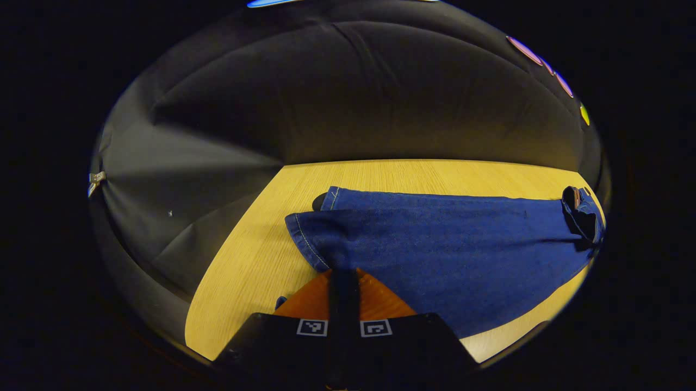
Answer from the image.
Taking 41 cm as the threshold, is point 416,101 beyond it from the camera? No.
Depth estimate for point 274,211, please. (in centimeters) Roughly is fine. Approximately 25 cm.
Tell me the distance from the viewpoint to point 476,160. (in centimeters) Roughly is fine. Approximately 30 cm.
